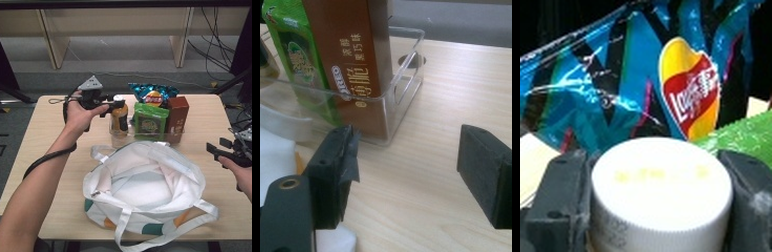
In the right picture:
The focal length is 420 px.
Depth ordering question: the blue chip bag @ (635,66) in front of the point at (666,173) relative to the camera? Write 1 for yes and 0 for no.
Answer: 0
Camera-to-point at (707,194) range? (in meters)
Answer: 0.087 meters
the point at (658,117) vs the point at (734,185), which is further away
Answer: the point at (658,117)
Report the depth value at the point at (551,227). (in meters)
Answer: 0.072 meters
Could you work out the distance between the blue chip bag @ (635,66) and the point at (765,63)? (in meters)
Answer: 1.040 meters
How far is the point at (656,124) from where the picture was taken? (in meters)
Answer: 0.184 meters
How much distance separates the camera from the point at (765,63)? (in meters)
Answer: 1.166 meters
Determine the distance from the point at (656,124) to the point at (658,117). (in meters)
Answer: 0.003 meters
